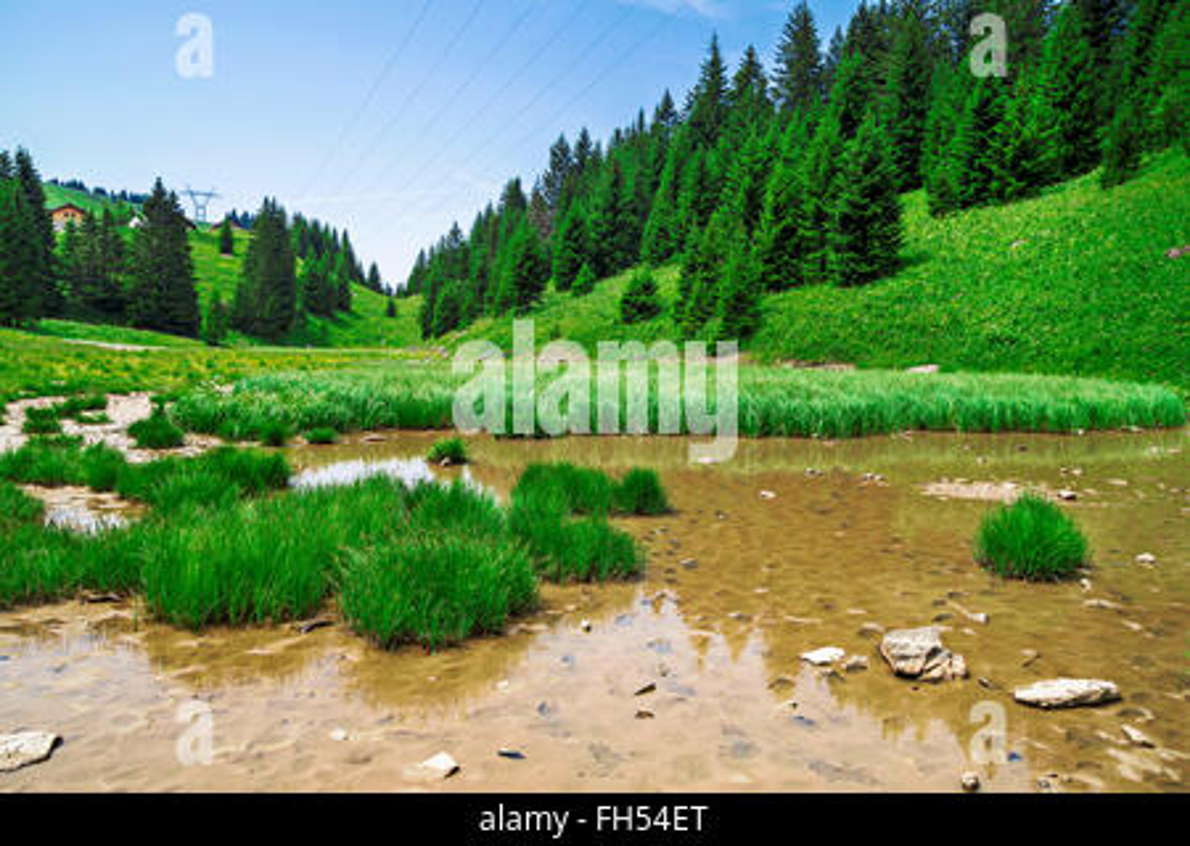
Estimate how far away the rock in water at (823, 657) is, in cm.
399.8
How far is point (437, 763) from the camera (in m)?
2.723
